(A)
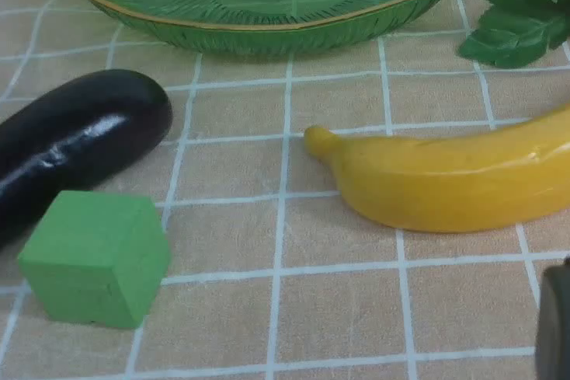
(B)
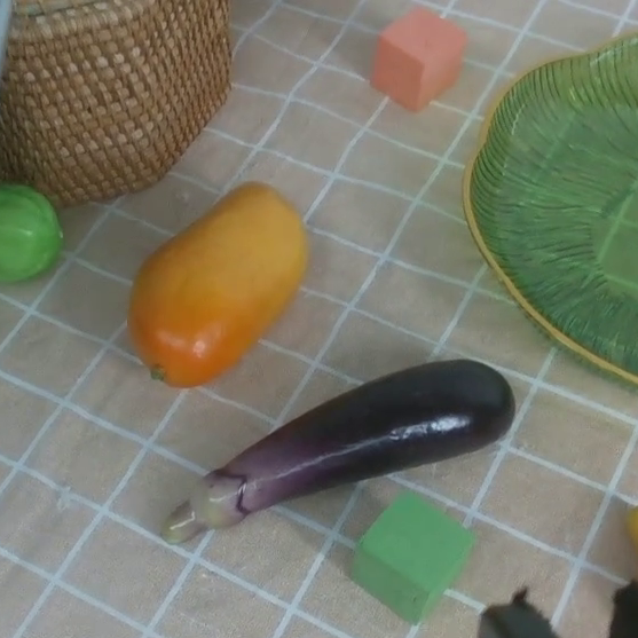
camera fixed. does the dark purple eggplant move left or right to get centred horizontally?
left
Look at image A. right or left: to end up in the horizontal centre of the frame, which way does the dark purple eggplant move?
right
